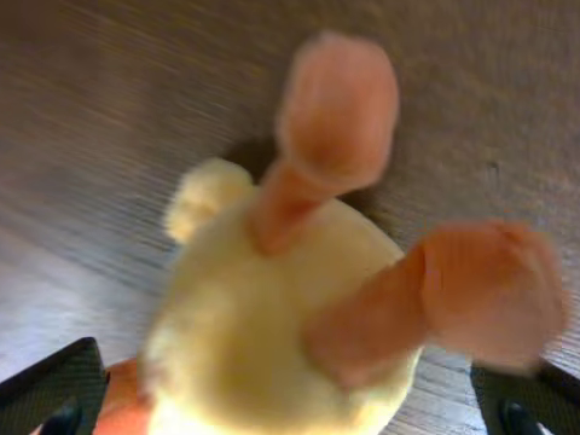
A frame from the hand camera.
1. In three-dimensional space, how far apart are the orange-footed yellow duck @ (x=255, y=326) and point (x=322, y=283) (inches)?
Around 0.7 in, point to point.
2. Looking at this photo, what's the depth of the orange-footed yellow duck @ (x=255, y=326) (inches)?
That's 3.4 in.
3. Range to point (x=421, y=175) (inches)?
It's about 5.3 in away.
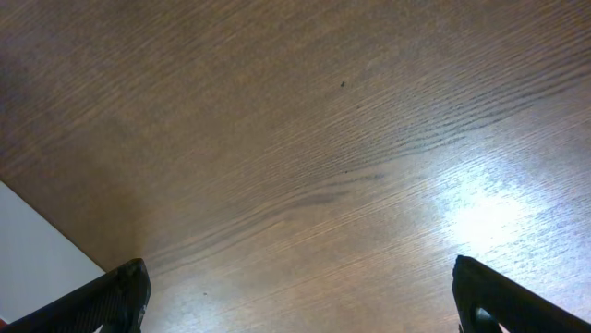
4. In three-dimensional space, how far apart are the dark wooden table @ (x=480, y=217) and point (x=210, y=194) (inches)?
Around 10.3 in, point to point.
5. Looking at this photo, what's the depth of the dark wooden table @ (x=480, y=217) (inches)?
That's 11.2 in.
6. Range to point (x=504, y=97) (inches)?
It's about 9.8 in away.
